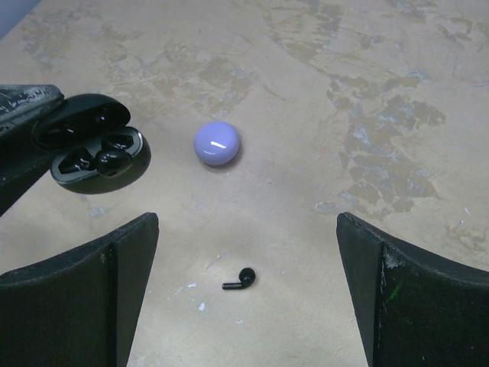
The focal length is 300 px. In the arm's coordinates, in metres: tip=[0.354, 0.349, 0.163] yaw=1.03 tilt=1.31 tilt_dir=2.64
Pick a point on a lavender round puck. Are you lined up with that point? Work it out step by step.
Lavender round puck: pixel (216, 141)
Where the gripper would land if it went straight down: (269, 266)
Error right in the picture ≈ -0.050 m
Error up in the picture ≈ 0.124 m
Picture right, in the arm's axes = (cos(yaw), sin(yaw)) = (cos(1.03), sin(1.03)) = (0.515, 0.857)
Picture up, in the arm's axes = (-sin(yaw), cos(yaw)) = (-0.857, 0.515)
Move = error right * picture right + error up * picture up = -0.050 * (0.515, 0.857) + 0.124 * (-0.857, 0.515) = (-0.132, 0.021) m
Goal = tip + move = (0.354, 0.349) + (-0.132, 0.021) = (0.222, 0.370) m
Distance to move = sqrt((-0.132)^2 + 0.021^2) = 0.134 m
Lined up (within 0.02 m)? 0.134 >= 0.02, so no
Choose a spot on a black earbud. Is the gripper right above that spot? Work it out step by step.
Black earbud: pixel (247, 274)
Where the gripper would land if it went straight down: (269, 266)
Error right in the picture ≈ -0.020 m
Error up in the picture ≈ -0.009 m
Picture right, in the arm's axes = (cos(yaw), sin(yaw)) = (cos(1.03), sin(1.03)) = (0.515, 0.857)
Picture up, in the arm's axes = (-sin(yaw), cos(yaw)) = (-0.857, 0.515)
Move = error right * picture right + error up * picture up = -0.020 * (0.515, 0.857) + (-0.009) * (-0.857, 0.515) = (-0.003, -0.022) m
Goal = tip + move = (0.354, 0.349) + (-0.003, -0.022) = (0.351, 0.327) m
Distance to move = sqrt((-0.003)^2 + (-0.022)^2) = 0.022 m
Lined up (within 0.02 m)? 0.022 >= 0.02, so no
